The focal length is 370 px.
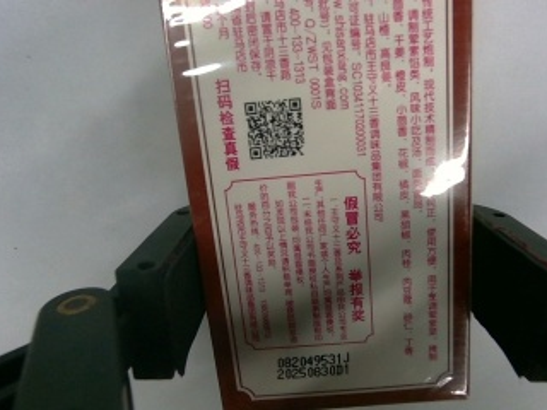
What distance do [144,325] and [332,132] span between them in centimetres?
4.9

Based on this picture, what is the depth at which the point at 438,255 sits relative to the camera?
0.076 m

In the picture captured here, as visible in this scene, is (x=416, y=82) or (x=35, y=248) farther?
(x=35, y=248)

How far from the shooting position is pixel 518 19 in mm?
88

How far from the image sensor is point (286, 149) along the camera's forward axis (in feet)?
0.246

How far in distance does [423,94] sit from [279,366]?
0.067 m

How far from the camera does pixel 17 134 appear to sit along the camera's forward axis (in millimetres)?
106

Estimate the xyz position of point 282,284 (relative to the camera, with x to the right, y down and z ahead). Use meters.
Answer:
(0.002, 0.017, 0.081)

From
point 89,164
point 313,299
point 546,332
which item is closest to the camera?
point 546,332

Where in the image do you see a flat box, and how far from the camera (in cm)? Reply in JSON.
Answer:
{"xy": [332, 205], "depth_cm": 7.6}

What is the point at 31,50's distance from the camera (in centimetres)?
10.0

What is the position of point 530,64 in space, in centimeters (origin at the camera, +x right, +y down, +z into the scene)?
(6.6, -3.6, 9.0)

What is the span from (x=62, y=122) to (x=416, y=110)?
0.091m

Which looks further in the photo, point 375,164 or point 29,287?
point 29,287

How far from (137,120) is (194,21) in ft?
0.128

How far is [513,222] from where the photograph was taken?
0.074 metres

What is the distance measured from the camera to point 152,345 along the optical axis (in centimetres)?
6.6

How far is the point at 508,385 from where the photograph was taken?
4.39 inches
